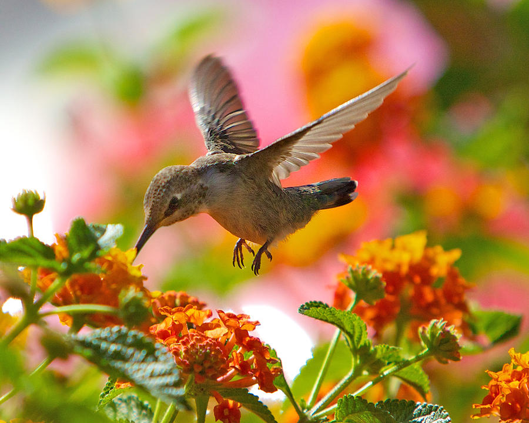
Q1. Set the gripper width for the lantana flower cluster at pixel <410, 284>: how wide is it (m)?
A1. Roughly 0.032m

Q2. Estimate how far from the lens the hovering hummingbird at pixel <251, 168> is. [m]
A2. Roughly 0.271m

